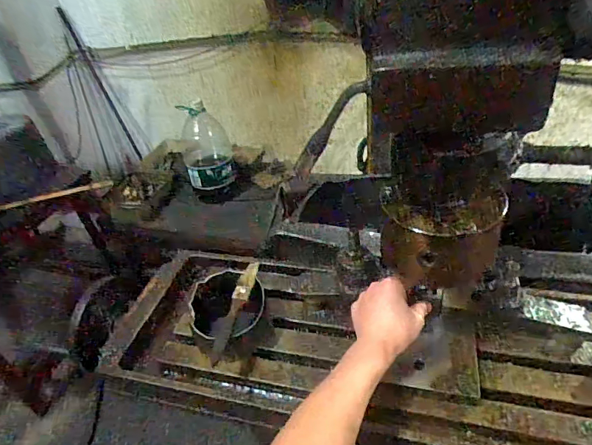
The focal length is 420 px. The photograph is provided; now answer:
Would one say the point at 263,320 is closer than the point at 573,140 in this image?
Yes

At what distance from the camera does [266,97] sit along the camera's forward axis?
186.7 centimetres

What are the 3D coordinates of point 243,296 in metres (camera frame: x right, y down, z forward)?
(-0.069, 0.097, 0.553)

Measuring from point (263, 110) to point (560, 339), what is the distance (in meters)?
1.607

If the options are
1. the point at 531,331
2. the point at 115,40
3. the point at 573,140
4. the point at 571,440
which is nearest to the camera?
the point at 571,440

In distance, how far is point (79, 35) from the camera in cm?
175.3

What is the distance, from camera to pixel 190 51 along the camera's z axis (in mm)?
1815

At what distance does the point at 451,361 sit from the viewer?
0.488m

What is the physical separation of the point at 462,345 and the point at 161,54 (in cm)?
176.6

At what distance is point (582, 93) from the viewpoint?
4.563 ft

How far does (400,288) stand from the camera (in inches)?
18.92

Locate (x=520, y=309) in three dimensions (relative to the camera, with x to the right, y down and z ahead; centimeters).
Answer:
(26.6, 10.3, 49.6)

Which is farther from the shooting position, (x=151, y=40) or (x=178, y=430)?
(x=151, y=40)

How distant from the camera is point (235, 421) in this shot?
20.95 inches

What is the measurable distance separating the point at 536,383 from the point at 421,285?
16.3 cm

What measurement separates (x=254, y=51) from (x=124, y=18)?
1.792 feet

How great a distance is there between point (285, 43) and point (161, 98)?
0.671m

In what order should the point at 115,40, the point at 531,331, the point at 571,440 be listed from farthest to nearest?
the point at 115,40 > the point at 531,331 > the point at 571,440

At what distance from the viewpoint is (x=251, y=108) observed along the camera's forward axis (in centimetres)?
189.4

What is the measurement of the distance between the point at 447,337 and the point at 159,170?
1.360m

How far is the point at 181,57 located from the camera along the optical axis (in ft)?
5.997

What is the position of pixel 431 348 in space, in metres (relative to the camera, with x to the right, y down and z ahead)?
(0.161, 0.150, 0.501)

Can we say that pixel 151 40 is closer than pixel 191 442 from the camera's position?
No
